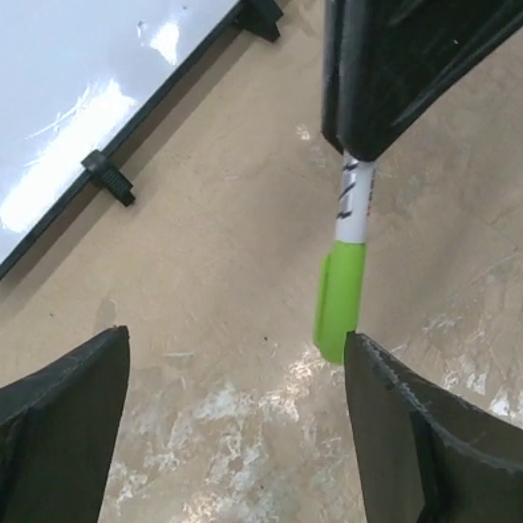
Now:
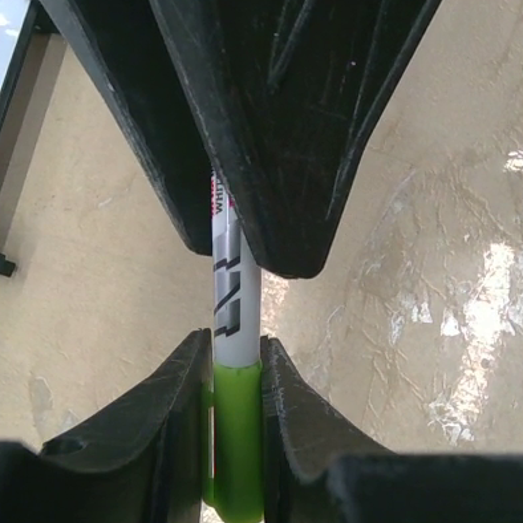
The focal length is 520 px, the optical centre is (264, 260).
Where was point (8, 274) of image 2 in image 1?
[126, 204]
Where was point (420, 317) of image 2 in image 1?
[474, 386]
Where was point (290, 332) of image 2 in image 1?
hidden
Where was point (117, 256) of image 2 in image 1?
[222, 226]
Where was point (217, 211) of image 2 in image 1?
moved
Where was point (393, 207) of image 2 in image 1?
[485, 278]
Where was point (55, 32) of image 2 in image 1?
[247, 29]
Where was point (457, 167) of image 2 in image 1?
out of view
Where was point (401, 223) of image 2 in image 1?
[487, 295]
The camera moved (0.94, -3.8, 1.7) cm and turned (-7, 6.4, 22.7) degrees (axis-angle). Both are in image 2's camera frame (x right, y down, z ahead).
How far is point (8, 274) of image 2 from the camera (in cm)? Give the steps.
In image 1: (126, 204)
Lens distortion: small
With the camera's turn undone = (126, 204) rotated by (7, -6.4, -22.7) degrees = (36, 210)
Disparity in y = 210 − 274 = -64 px
Pixels from centre = 210 − 260 = -50 px
Depth = (focal length × move down − pixels from centre × move ahead) / disparity = (520 × (-3.8) − (-50) × 1.7) / (-64) = (-1976 − (-85)) / (-64) = -1891 / (-64) = 29.5 cm
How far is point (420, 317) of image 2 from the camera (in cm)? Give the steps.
In image 1: (474, 386)
Lens distortion: small
With the camera's turn undone = (474, 386) rotated by (7, -6.4, -22.7) degrees = (426, 244)
Disparity in y = 244 − 317 = -73 px
Pixels from centre = 244 − 260 = -16 px
Depth = (focal length × move down − pixels from centre × move ahead) / disparity = (520 × (-3.8) − (-16) × 1.7) / (-73) = (-1976 − (-27.2)) / (-73) = -1948.8 / (-73) = 26.7 cm
